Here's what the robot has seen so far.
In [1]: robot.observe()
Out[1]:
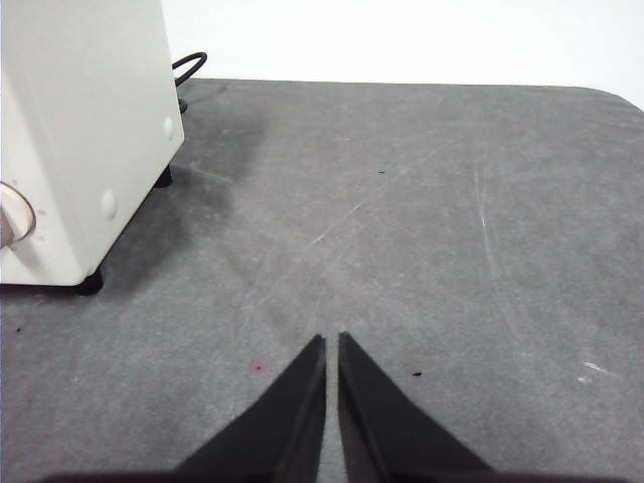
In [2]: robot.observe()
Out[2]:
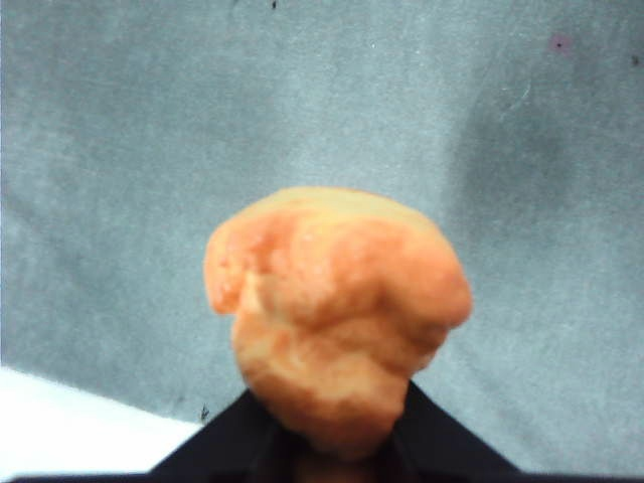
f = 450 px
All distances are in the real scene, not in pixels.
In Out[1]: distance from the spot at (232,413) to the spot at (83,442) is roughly 7.0 cm
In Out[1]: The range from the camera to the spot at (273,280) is 31.3 cm.
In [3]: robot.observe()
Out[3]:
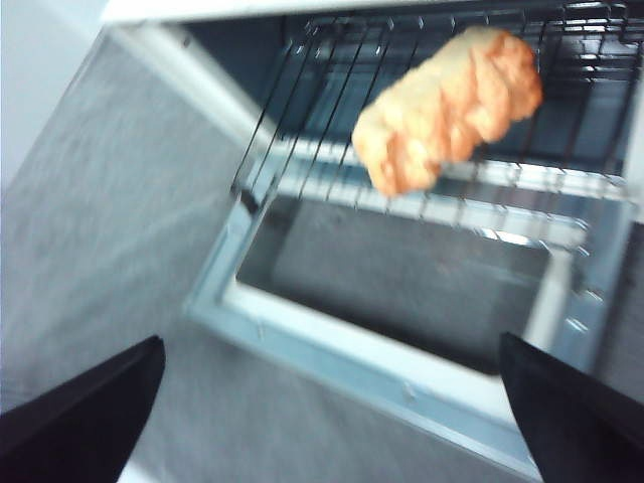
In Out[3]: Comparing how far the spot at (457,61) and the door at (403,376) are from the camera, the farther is the door at (403,376).
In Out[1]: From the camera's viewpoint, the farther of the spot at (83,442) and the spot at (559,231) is the spot at (559,231).
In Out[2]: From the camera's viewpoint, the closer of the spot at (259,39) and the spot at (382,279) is the spot at (382,279).
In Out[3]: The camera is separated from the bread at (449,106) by 23.4 cm.
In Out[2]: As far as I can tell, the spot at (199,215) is 28.3 cm from the camera.
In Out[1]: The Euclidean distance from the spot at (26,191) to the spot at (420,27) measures 56.1 cm.
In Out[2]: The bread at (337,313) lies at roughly 7.2 cm from the camera.
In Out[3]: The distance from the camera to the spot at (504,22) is 34.5 cm.
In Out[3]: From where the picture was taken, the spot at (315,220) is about 41.0 cm away.
